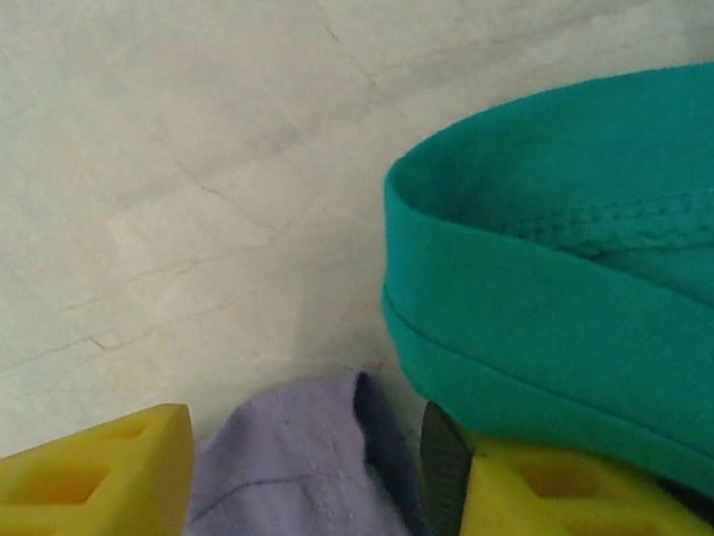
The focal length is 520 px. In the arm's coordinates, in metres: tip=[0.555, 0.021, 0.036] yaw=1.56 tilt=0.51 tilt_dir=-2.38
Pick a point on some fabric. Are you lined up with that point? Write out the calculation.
Fabric: at (310, 466)
Where the gripper would land: (337, 393)
Error right in the image ≈ -0.007 m
Error up in the image ≈ -0.018 m
Image right, in the arm's axes = (cos(yaw), sin(yaw)) = (cos(1.56), sin(1.56)) = (0.011, 1.000)
Image up, in the arm's axes = (-sin(yaw), cos(yaw)) = (-1.000, 0.011)
Move = error right × image right + error up × image up = -0.007 × (0.011, 1.000) + (-0.018) × (-1.000, 0.011) = (0.018, -0.007) m
Target = tip + move = (0.555, 0.021) + (0.018, -0.007) = (0.573, 0.014) m
Length of the move = √(0.018² + (-0.007)²) = 0.019 m
Lined up (within 0.02 m)? 0.019 < 0.02, so yes
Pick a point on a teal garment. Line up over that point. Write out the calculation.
Teal garment: at (556, 293)
Where the gripper would land: (337, 393)
Error right in the image ≈ 0.039 m
Error up in the image ≈ 0.030 m
Image right, in the arm's axes = (cos(yaw), sin(yaw)) = (cos(1.56), sin(1.56)) = (0.011, 1.000)
Image up, in the arm's axes = (-sin(yaw), cos(yaw)) = (-1.000, 0.011)
Move = error right × image right + error up × image up = 0.039 × (0.011, 1.000) + 0.030 × (-1.000, 0.011) = (-0.030, 0.039) m
Target = tip + move = (0.555, 0.021) + (-0.030, 0.039) = (0.525, 0.060) m
Length of the move = √((-0.030)² + 0.039²) = 0.049 m
Lined up to begin with (within 0.02 m)? 0.049 ≥ 0.02, so no
